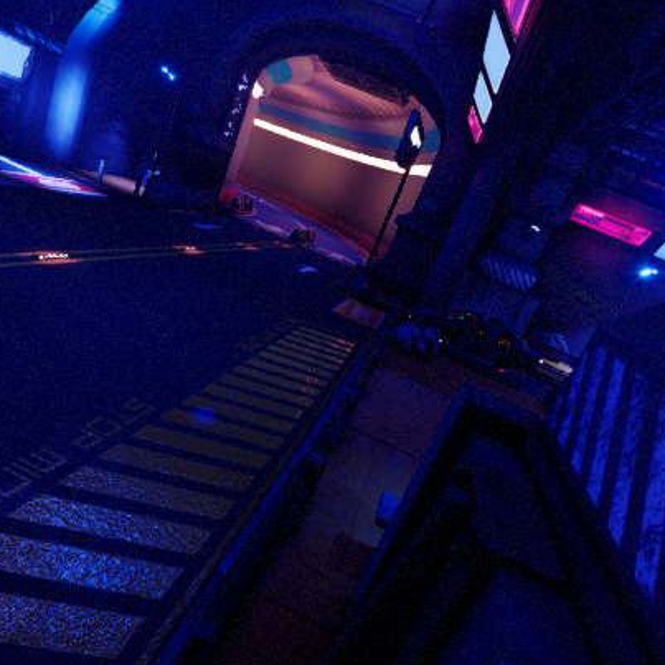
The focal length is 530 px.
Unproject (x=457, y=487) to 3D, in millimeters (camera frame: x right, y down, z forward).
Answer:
(805, 1015, 3379)

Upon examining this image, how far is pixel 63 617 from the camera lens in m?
4.24

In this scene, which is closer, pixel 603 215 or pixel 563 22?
pixel 563 22

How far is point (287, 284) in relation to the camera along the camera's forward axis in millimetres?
21327

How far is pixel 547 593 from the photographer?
2.39 m

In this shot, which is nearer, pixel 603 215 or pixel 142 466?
pixel 142 466

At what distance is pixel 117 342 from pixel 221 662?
22.7 ft

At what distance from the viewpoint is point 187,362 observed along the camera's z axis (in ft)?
33.6

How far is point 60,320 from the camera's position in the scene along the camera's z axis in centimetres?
973

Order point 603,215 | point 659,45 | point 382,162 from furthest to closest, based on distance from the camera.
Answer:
1. point 382,162
2. point 603,215
3. point 659,45

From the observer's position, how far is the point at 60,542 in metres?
4.97

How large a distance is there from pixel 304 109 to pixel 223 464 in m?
62.1

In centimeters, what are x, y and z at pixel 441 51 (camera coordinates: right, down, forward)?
(539, -1394, 2772)

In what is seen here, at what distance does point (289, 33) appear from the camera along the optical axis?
3143 cm

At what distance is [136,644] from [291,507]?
2187mm

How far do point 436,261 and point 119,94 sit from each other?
60.4 feet

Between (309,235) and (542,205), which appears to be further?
(309,235)

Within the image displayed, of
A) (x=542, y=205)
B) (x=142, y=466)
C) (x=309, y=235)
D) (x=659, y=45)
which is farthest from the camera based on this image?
(x=309, y=235)

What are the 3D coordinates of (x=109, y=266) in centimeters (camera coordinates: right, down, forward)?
(-601, -172, 1417)

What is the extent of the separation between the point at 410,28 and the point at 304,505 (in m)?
28.1

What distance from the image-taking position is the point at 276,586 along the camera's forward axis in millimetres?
5273

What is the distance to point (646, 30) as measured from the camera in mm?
19511

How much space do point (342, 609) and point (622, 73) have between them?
19.4 metres
